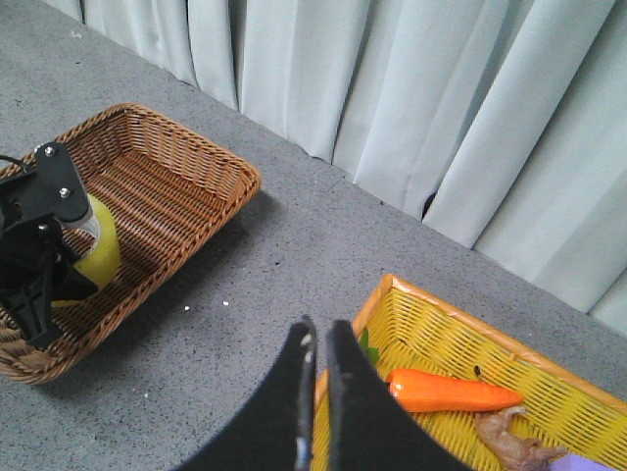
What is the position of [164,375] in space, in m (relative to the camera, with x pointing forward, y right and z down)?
(0.489, -0.155, 0.152)

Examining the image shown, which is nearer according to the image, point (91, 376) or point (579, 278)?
point (91, 376)

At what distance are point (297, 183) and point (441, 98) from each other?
0.806 feet

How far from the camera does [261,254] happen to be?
0.602 metres

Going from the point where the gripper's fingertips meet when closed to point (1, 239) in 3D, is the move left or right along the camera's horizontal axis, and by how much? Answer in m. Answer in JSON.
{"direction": "left", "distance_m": 0.205}

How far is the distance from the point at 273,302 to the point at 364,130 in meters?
0.270

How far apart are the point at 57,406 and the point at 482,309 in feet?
1.557

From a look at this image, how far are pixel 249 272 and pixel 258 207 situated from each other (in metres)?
0.106

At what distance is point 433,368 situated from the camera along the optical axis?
0.525m

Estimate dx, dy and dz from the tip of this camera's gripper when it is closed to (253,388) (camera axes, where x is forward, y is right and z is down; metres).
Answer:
(0.377, -0.066, 0.135)

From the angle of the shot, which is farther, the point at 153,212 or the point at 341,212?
the point at 341,212

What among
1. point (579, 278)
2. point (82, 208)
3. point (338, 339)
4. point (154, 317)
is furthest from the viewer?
point (579, 278)

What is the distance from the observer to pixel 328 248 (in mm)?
626

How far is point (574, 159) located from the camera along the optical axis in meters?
0.520

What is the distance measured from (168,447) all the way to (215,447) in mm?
436

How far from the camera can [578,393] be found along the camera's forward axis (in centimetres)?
46.8

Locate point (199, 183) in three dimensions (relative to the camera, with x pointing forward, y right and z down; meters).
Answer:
(0.641, -0.158, -0.057)

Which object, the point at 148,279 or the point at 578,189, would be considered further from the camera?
the point at 578,189

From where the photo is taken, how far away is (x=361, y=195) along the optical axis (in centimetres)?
69.7

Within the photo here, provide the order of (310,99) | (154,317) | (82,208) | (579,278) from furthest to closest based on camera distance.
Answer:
(310,99), (579,278), (154,317), (82,208)

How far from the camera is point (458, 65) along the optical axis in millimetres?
500

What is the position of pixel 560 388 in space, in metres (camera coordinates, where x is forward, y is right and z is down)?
(0.473, 0.238, 0.159)

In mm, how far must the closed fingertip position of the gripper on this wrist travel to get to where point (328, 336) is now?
18

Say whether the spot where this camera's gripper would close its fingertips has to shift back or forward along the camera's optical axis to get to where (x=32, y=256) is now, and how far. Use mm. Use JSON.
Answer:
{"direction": "forward", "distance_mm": 231}

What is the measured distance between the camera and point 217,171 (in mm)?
620

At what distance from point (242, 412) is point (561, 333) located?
0.607 meters

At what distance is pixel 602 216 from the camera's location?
1.695 ft
